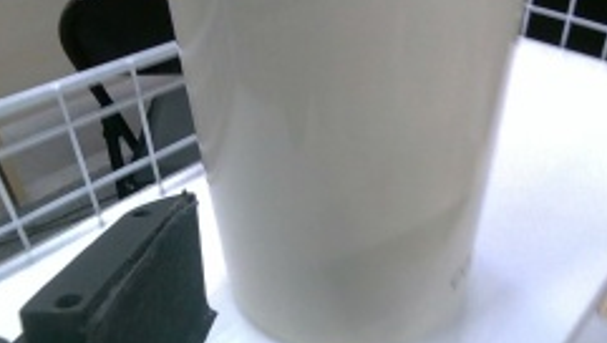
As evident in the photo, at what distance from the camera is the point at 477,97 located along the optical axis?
0.113 m

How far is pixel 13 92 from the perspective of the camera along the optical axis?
147.3cm

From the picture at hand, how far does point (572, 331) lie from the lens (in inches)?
5.96

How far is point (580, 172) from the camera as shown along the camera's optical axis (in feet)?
0.698

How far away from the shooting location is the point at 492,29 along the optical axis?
10.6 cm

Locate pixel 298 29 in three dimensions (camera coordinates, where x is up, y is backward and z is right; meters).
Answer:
(0.025, -0.097, -0.001)

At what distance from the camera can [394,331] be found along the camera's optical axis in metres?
0.144

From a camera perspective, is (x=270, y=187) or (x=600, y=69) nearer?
(x=270, y=187)

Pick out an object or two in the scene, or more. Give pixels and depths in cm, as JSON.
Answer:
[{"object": "tumbler", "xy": [351, 102], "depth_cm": 10.3}]

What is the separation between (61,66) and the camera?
1530 mm

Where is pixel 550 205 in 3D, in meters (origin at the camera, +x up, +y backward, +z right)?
(-0.013, -0.197, 0.093)

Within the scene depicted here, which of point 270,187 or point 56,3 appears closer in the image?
point 270,187

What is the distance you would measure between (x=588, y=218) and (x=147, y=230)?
167 millimetres

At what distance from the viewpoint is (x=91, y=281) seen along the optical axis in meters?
0.070

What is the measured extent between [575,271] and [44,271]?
0.577ft

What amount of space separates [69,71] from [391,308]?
1.586 meters

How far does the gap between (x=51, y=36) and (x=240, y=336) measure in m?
1.516

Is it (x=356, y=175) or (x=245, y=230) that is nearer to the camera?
(x=356, y=175)
